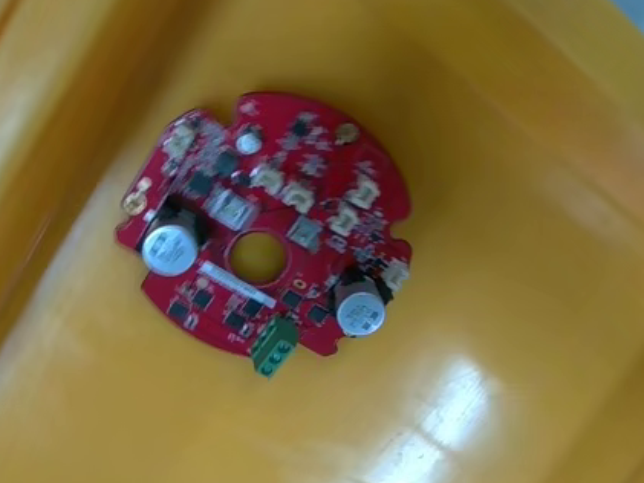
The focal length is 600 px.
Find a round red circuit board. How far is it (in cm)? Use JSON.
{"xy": [265, 236], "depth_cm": 19.5}
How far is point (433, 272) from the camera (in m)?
0.220
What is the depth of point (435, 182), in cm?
20.9
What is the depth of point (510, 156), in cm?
21.2
